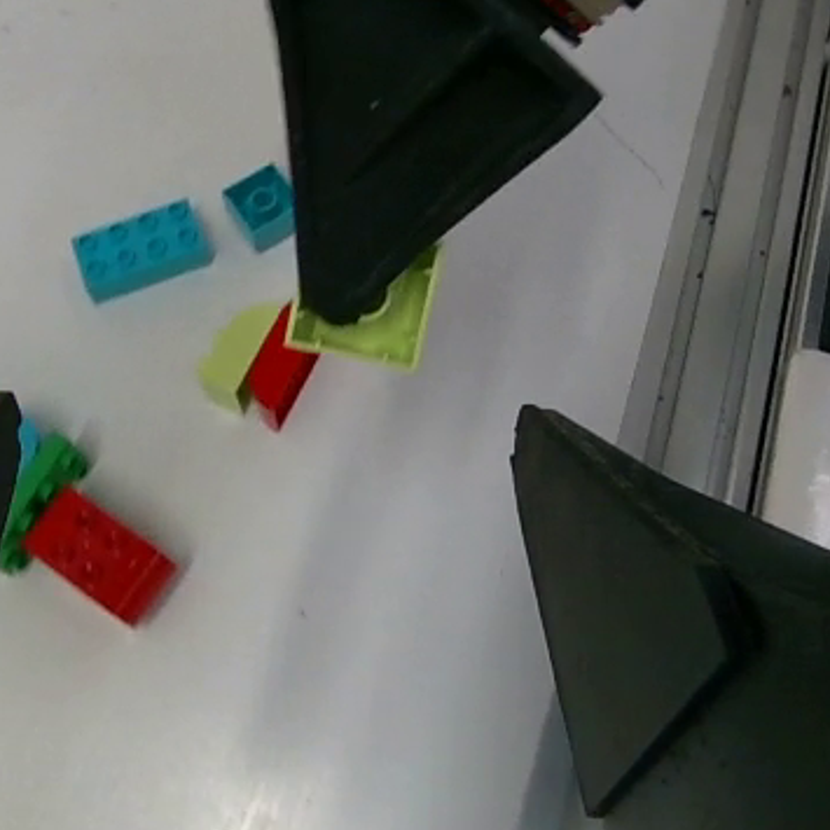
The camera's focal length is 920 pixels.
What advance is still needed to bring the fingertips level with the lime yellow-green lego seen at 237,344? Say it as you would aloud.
One hundred seventy-eight millimetres.
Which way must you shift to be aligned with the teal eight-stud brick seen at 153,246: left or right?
Left.
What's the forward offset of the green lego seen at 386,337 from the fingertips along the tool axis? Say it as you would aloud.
Fifty-five millimetres.
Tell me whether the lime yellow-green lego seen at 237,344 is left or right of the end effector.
Left.
